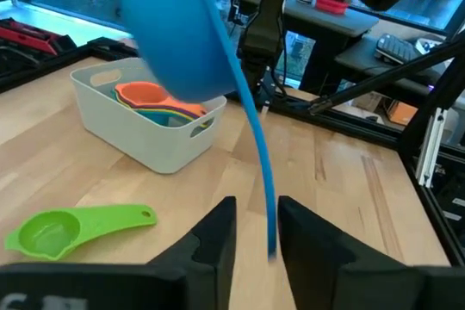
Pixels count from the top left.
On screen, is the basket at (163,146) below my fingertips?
no
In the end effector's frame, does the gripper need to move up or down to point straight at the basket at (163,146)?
down
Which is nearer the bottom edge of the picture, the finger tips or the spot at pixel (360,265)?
the spot at pixel (360,265)
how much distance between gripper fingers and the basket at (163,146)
256 mm
